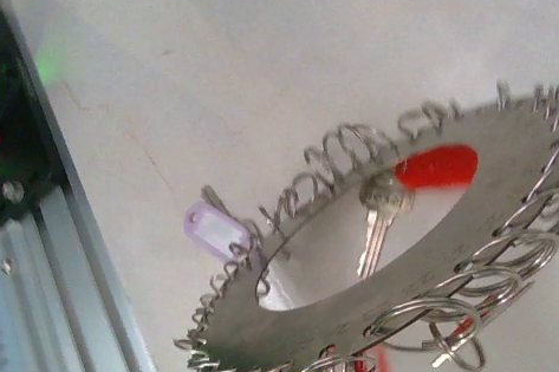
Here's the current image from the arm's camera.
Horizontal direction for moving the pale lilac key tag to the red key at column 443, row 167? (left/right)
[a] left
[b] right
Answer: b
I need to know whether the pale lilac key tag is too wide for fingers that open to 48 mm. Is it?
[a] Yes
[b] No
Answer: b
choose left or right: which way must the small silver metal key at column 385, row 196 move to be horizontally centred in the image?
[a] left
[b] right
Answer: a
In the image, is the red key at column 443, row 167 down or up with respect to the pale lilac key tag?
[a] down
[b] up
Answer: b
